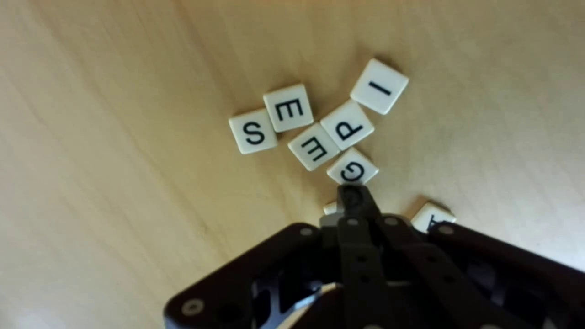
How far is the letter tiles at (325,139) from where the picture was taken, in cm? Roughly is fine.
16 cm

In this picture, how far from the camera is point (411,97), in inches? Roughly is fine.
6 in

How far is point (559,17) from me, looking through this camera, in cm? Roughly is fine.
13 cm

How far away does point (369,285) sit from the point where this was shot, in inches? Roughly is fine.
3 in

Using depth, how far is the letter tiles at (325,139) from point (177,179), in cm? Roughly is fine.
8 cm

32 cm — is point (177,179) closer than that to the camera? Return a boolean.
true

